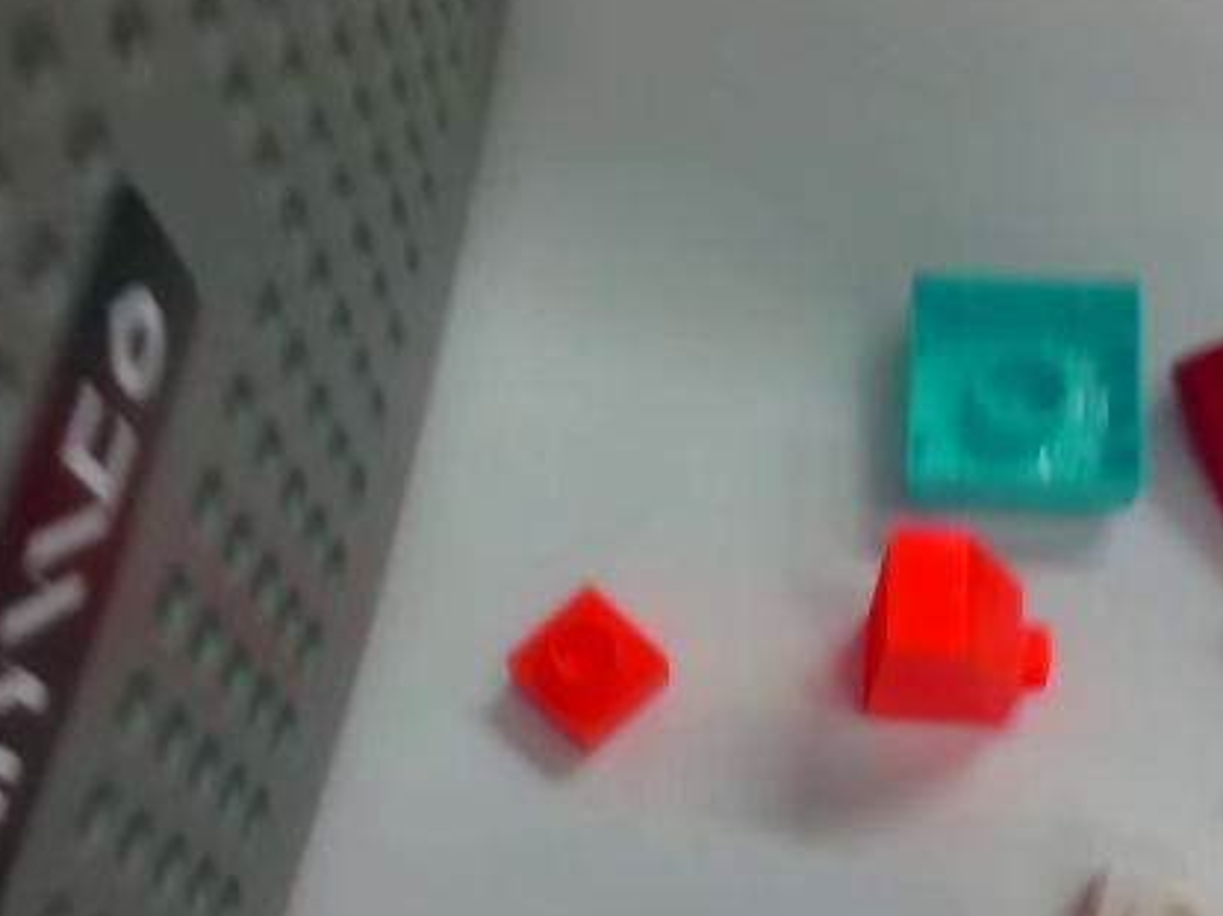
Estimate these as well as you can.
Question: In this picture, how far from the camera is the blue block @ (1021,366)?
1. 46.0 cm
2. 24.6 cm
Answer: 2

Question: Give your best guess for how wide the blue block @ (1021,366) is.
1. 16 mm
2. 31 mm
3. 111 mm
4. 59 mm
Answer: 2

